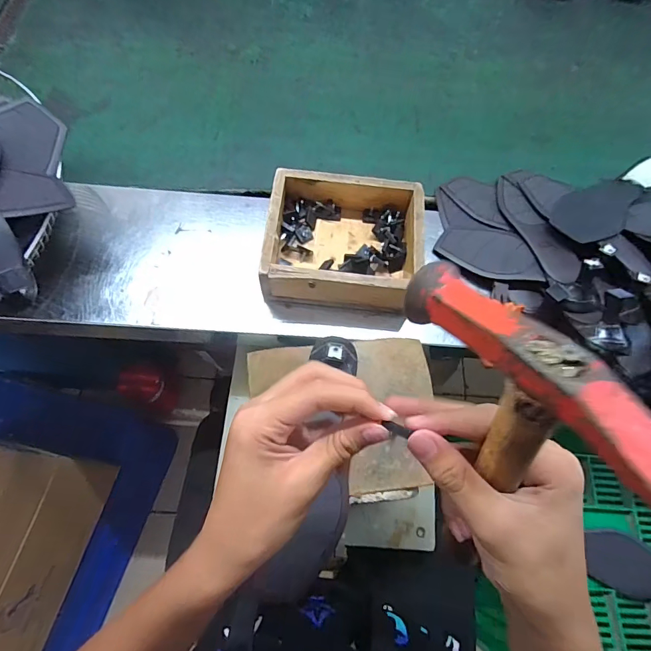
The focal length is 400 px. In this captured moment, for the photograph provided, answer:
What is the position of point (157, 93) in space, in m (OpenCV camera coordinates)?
(-0.272, -0.374, 0.640)

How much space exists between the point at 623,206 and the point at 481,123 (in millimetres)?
241

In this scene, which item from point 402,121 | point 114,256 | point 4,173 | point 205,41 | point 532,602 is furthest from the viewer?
point 205,41

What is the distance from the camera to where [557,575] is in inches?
7.94

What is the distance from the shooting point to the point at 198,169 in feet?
1.915

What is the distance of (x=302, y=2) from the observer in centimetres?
73.3

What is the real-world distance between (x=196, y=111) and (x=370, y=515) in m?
0.645

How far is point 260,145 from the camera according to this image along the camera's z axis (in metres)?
0.604

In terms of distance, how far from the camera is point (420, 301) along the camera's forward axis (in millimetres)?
204

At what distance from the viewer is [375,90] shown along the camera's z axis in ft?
2.136

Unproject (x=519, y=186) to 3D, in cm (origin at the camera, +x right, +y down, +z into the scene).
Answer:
(27.6, -19.7, 56.4)

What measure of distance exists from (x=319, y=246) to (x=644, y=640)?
28.19 inches

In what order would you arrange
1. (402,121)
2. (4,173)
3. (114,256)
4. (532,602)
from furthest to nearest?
1. (402,121)
2. (114,256)
3. (4,173)
4. (532,602)

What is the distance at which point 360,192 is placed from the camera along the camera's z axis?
47.7 centimetres

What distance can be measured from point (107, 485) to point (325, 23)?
3.174 feet

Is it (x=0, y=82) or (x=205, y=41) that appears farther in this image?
(x=205, y=41)

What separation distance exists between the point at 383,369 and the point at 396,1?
72.3cm

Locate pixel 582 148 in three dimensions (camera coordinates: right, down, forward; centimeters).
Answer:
(40.2, -27.6, 61.9)

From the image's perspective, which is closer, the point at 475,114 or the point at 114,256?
the point at 114,256

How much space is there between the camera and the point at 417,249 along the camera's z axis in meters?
0.443

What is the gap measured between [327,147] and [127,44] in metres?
0.415

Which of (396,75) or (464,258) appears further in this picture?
(396,75)

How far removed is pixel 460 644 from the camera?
18.07 inches
